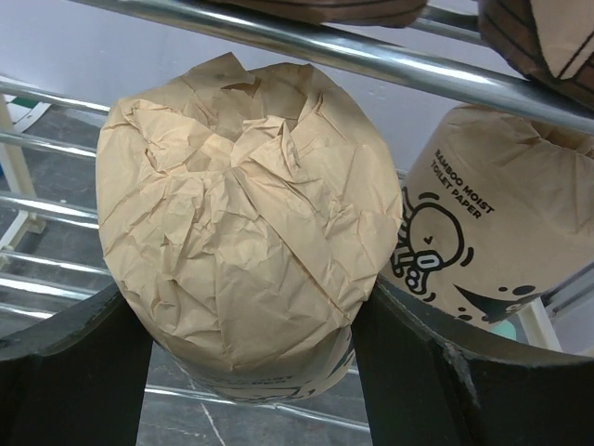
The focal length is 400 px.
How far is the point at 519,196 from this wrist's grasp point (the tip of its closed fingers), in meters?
0.12

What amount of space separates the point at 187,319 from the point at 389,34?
42.6 cm

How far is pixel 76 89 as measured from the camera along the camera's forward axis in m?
0.58

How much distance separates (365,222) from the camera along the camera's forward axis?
0.11m

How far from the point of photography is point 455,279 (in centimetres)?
21.6

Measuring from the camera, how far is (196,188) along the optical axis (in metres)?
0.10

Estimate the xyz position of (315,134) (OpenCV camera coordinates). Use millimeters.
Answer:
(5, -24, 109)

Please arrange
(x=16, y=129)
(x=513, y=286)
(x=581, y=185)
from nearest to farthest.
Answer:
1. (x=581, y=185)
2. (x=513, y=286)
3. (x=16, y=129)

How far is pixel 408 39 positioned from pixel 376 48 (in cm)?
36.7

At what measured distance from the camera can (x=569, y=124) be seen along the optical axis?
125 mm

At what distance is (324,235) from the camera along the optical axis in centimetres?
10.3

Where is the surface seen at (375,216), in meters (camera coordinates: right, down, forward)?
(0.021, -0.002, 0.112)

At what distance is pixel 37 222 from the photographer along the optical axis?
42.8 centimetres

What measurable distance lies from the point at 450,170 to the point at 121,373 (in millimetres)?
168

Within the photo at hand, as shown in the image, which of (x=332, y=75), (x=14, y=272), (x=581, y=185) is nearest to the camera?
(x=581, y=185)

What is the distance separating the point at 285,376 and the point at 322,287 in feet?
0.10

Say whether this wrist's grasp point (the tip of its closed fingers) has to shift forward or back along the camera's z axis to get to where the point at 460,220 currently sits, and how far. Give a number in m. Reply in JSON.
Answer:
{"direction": "forward", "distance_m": 0.052}

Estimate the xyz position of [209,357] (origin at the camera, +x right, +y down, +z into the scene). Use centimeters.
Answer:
(-2.1, 3.2, 9.5)

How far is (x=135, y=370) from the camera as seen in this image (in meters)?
0.11

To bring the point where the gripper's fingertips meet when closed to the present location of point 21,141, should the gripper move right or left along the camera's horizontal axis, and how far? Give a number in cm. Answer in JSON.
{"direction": "left", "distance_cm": 18.4}

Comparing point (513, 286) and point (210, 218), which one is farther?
point (513, 286)

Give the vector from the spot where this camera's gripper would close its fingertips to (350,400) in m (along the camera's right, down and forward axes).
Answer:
(0.069, 0.162, 0.264)

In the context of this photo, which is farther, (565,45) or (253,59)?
(253,59)

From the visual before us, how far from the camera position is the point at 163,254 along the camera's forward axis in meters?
0.09

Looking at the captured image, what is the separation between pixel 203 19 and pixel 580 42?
9.4cm

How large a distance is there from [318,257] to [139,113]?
2.61 inches
